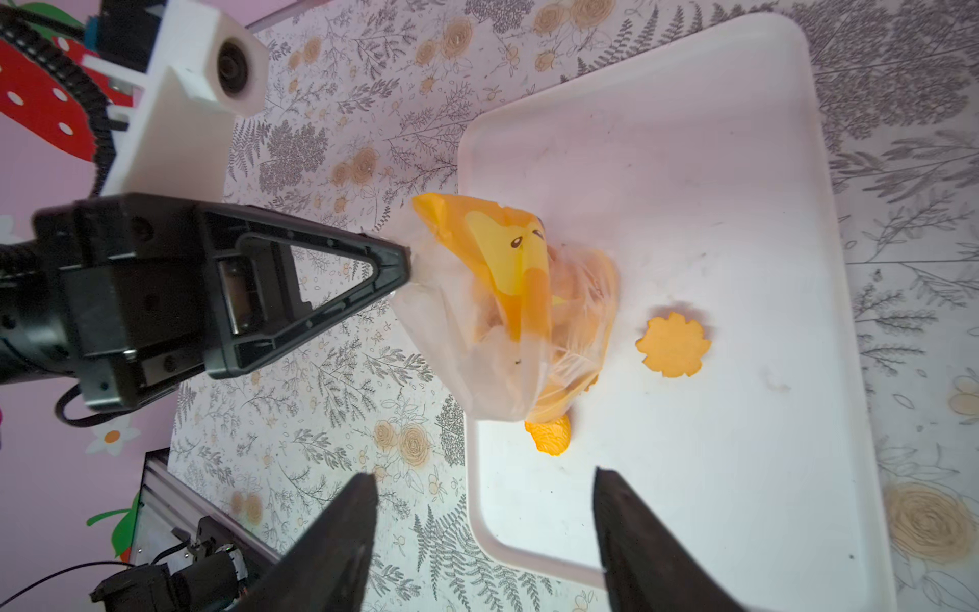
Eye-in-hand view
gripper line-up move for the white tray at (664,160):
right: 5.6 in / up: 2.3 in
